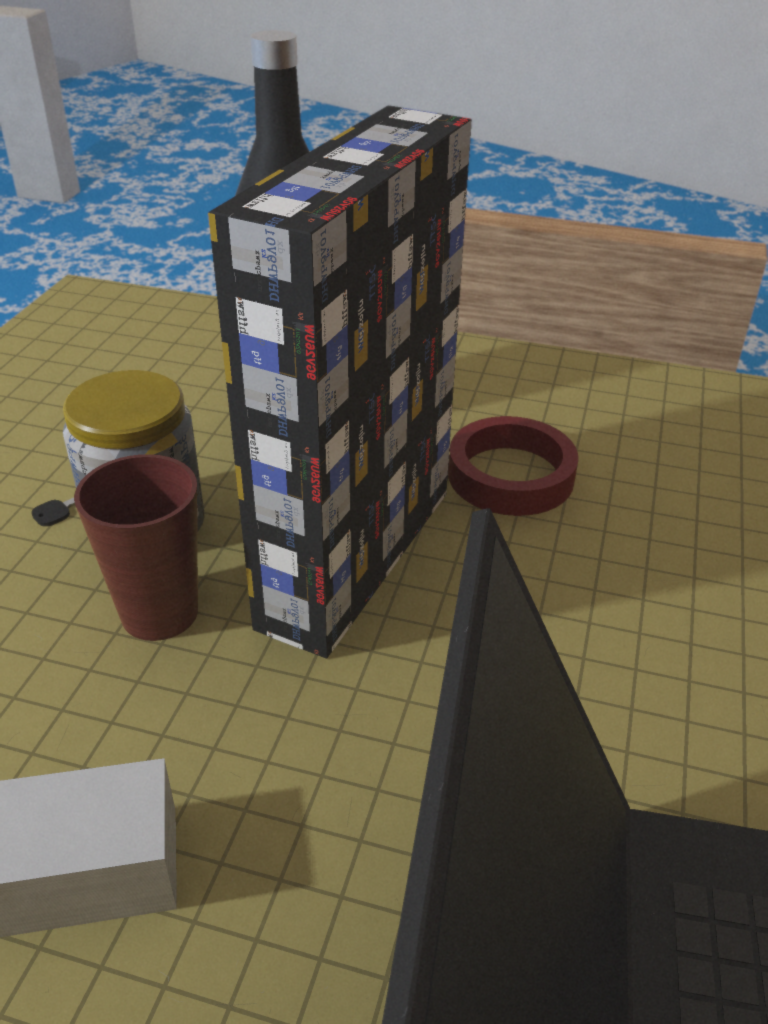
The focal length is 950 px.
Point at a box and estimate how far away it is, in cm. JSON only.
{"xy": [341, 362], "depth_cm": 49.3}
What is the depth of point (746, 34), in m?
2.695
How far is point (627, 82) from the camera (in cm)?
295.9
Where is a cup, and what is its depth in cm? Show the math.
Position in the image: (147, 551)
Edge pixels: (134, 455), (138, 638)
Span in pixels = sqrt((138 - 134)^2 + (638 - 455)^2) = 183 px
True span: about 11.7 cm
Depth = focal length * true span / span in pixels = 950 * 11.7 / 183 = 60.7 cm
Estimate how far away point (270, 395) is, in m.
0.493
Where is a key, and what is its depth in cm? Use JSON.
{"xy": [52, 512], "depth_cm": 70.7}
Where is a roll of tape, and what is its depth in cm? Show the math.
Position in the image: (509, 491)
Edge pixels: (449, 458), (575, 472)
Span in pixels = sqrt((575 - 449)^2 + (472 - 458)^2) = 127 px
True span: about 9.5 cm
Depth = focal length * true span / span in pixels = 950 * 9.5 / 127 = 71.1 cm
